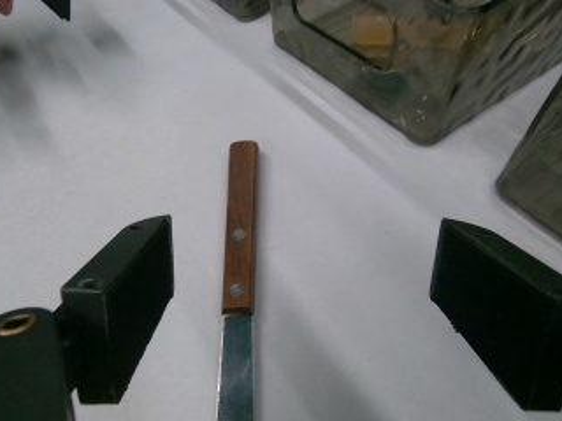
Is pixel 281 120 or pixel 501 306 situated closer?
pixel 501 306

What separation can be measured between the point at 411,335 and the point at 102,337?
0.420 feet

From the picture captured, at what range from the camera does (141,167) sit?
224mm

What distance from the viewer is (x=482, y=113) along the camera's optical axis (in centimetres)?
22.5

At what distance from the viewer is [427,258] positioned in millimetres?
176

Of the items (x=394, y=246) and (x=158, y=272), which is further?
(x=394, y=246)

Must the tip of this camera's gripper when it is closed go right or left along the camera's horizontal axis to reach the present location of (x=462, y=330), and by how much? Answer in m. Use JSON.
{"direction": "right", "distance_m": 0.038}

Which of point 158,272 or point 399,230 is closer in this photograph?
point 158,272

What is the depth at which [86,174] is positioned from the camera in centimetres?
22.5

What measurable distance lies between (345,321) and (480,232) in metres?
0.087

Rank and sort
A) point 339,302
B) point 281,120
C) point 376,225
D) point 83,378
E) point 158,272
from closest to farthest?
point 83,378, point 158,272, point 339,302, point 376,225, point 281,120

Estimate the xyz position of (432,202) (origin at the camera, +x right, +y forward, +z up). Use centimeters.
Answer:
(7.5, 19.2, 0.4)

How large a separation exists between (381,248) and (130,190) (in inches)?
5.53

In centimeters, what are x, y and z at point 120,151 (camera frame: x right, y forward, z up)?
(-10.0, 23.3, 3.7)

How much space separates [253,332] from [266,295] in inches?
0.69

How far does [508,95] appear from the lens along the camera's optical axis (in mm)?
230

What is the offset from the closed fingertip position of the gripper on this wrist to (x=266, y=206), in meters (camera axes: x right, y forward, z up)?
(-0.012, 0.087, 0.011)

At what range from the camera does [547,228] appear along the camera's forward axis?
179 millimetres

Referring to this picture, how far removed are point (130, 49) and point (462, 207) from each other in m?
0.268

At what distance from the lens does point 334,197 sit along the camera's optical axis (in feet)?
0.654

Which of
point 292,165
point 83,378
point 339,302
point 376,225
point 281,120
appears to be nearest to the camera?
point 83,378

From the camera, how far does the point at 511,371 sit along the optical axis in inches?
2.92

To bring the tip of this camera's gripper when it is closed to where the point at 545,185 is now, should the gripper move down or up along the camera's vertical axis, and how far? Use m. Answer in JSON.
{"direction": "up", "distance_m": 0.019}

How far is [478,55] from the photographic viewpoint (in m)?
0.177

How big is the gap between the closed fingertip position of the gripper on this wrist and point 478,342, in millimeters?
52

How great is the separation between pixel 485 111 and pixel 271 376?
0.189 m

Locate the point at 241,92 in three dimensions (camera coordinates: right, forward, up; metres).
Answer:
(-0.027, 0.256, 0.080)
